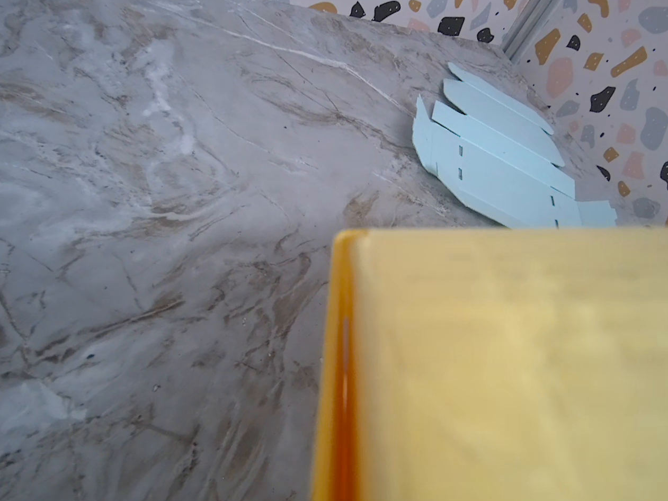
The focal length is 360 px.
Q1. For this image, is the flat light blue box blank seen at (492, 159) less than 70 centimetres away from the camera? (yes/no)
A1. Yes.

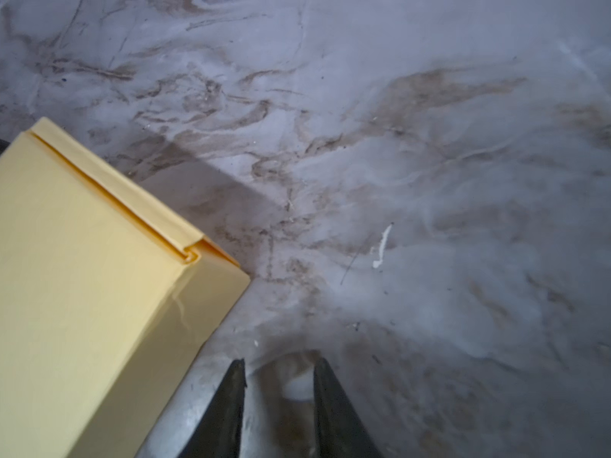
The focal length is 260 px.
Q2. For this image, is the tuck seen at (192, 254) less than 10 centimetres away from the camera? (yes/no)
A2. Yes.

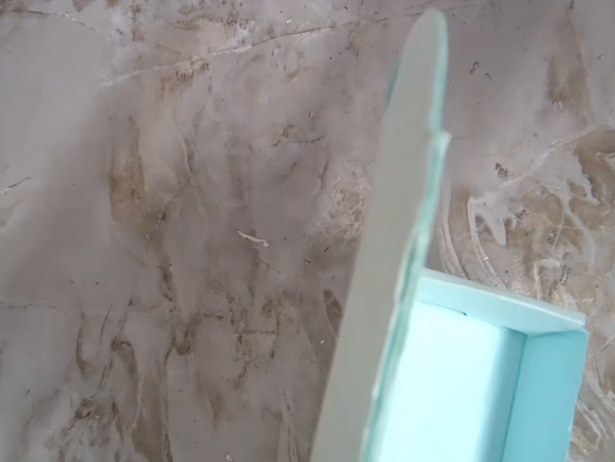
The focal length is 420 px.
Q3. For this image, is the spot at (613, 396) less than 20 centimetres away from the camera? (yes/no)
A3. No.

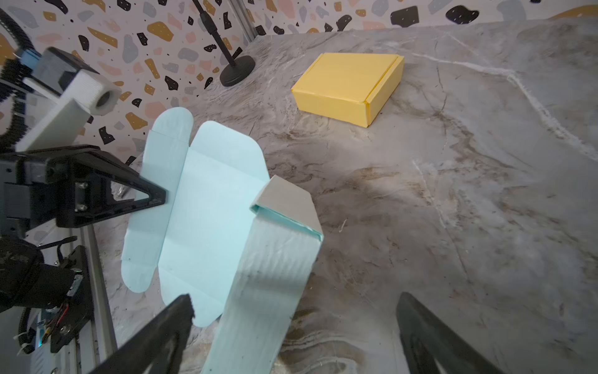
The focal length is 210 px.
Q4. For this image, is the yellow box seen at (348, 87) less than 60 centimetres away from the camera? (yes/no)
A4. Yes.

